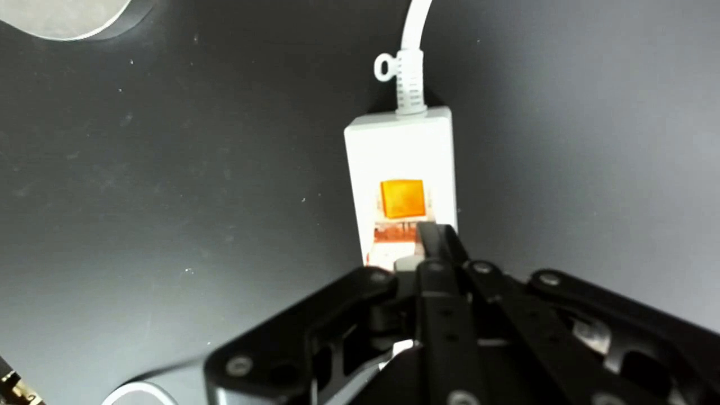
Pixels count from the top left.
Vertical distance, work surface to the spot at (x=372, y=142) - 3.8 centimeters
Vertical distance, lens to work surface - 22.4 centimeters
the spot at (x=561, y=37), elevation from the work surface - 0.0 centimeters
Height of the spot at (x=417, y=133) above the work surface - 3.7 centimeters
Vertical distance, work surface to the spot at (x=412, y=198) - 4.1 centimeters
